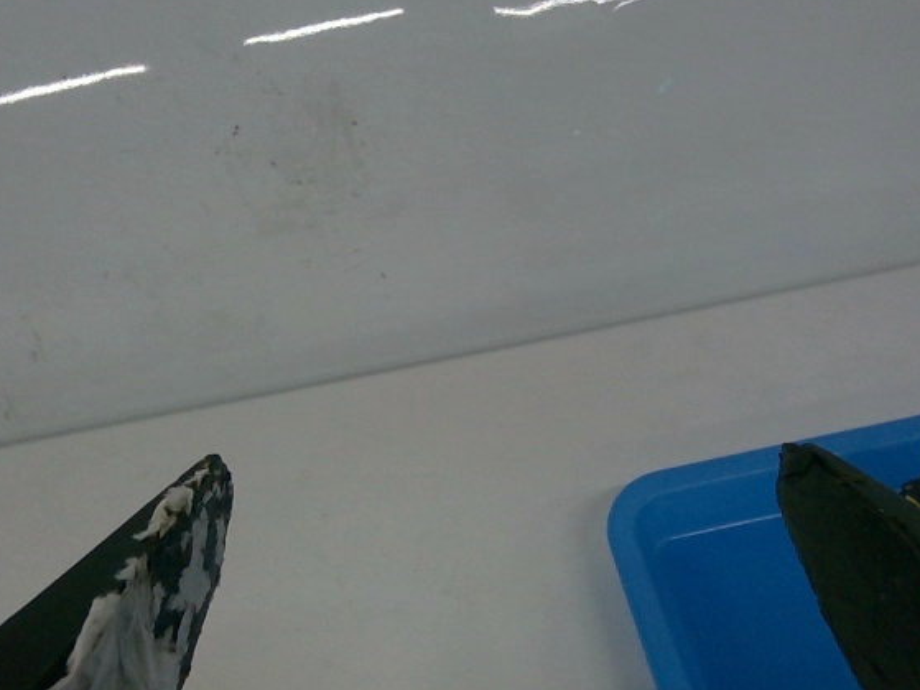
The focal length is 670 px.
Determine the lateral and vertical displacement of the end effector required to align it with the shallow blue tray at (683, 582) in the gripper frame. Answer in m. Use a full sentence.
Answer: To center the shallow blue tray at (683, 582) on the tool axis, the gripper moves 0.106 meters right and 0.206 meters down.
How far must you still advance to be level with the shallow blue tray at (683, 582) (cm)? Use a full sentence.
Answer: The axial distance from the jaws to the shallow blue tray at (683, 582) is 14.2 centimeters.
